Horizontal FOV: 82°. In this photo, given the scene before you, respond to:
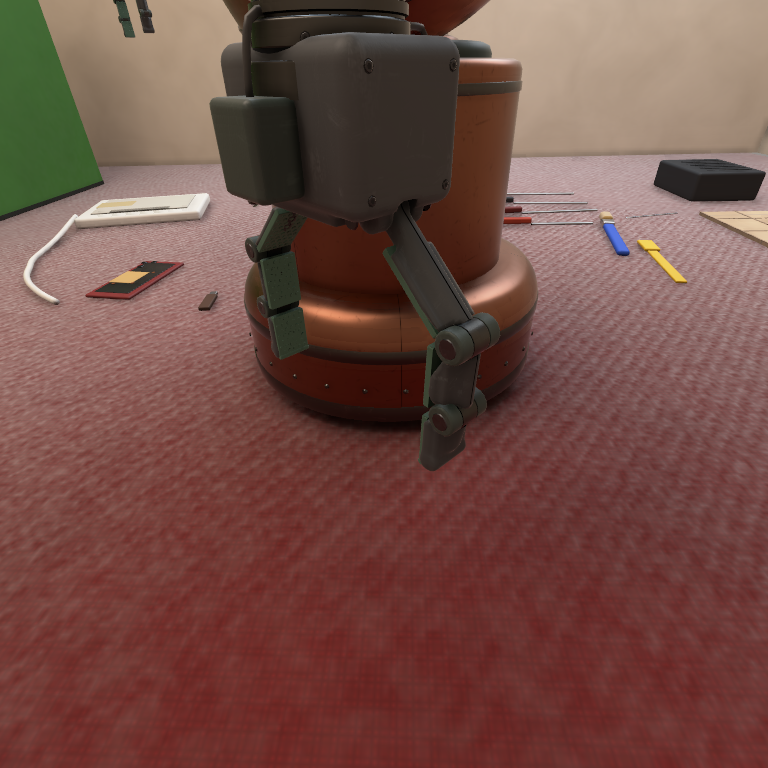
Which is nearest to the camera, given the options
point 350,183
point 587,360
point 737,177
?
point 350,183

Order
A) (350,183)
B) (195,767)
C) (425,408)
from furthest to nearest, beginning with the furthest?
(425,408), (195,767), (350,183)

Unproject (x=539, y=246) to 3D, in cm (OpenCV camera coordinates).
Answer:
(49.2, -43.5, 139.5)

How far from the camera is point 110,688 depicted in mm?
403

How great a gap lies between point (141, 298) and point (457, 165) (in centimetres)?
92.8

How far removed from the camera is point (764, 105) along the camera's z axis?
2652 millimetres

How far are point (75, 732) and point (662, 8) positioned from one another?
3.599 metres

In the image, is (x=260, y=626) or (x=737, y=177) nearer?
(x=260, y=626)

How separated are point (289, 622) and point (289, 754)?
10.8 centimetres

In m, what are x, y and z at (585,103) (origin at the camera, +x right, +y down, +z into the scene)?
(1.226, -1.707, 2.683)

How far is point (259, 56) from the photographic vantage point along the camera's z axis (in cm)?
17.1

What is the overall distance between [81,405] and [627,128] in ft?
10.765

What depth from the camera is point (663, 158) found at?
8.848 ft

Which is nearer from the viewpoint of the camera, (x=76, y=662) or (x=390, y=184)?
(x=390, y=184)

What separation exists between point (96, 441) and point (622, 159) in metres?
3.143

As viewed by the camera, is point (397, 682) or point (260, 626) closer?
point (397, 682)

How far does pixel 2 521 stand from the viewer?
1.844 ft

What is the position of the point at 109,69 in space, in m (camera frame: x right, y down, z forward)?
(-1.671, -1.914, 2.683)

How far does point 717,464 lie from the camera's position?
61.2 cm

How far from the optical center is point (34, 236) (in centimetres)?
163.4

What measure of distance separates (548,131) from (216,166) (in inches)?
84.21

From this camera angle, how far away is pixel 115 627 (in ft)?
1.472

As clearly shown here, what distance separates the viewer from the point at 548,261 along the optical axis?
128.3cm
